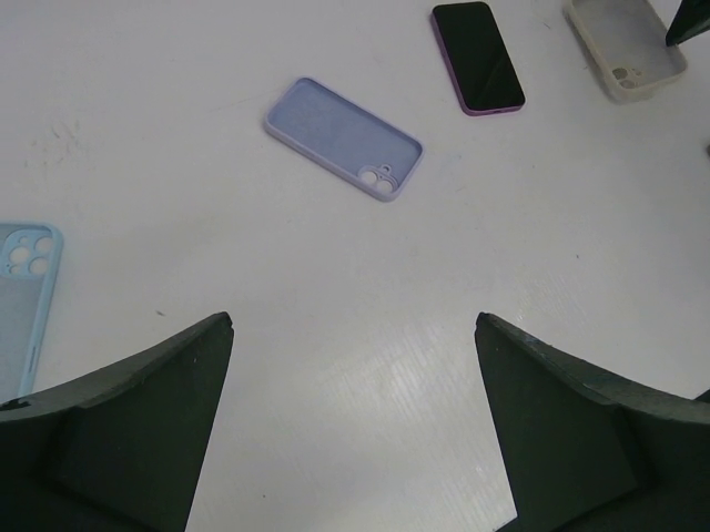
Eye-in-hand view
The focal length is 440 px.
(1) Kindly provide the distance between point (398, 80) and the light blue case at (22, 299).
Solution: 40.3 centimeters.
(2) What's the z-distance of the light blue case at (22, 299) from the camera?
Solution: 34.8 centimeters.
(3) What's the distance to point (398, 80) from the camera position?
Solution: 45.9 centimeters.
(4) Point (125, 161) — depth?
Solution: 39.8 centimeters.
(5) How far are point (374, 462) and point (669, 194) from each other?
Solution: 40.3 centimeters.
(6) Tell me how far it is between point (584, 392) and point (125, 161).
Solution: 42.7 centimeters.
(7) Give me the difference in range between point (516, 88) and point (374, 462), the first being farther.
Solution: 12.6 centimeters.
